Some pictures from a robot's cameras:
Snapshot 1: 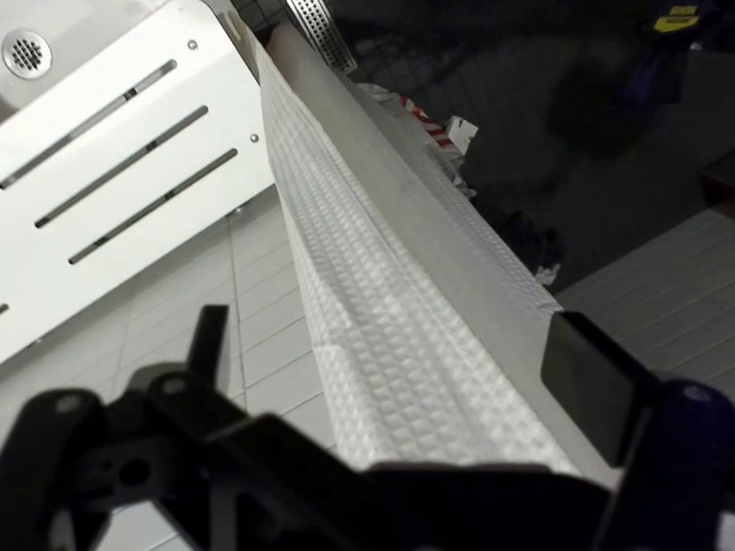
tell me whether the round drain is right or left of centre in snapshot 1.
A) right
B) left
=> B
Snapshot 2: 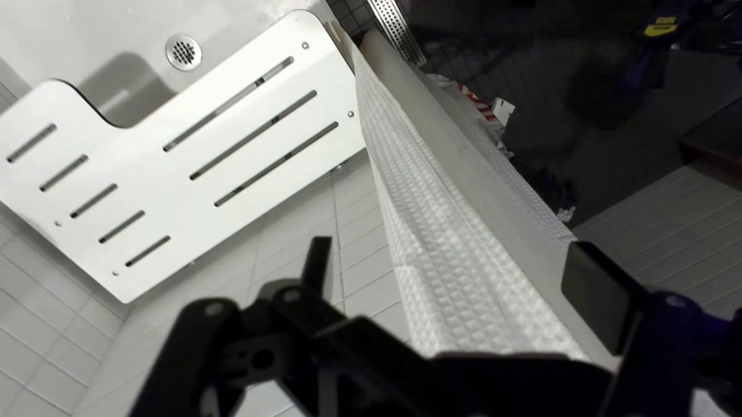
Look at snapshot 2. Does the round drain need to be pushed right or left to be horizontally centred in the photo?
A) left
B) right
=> B
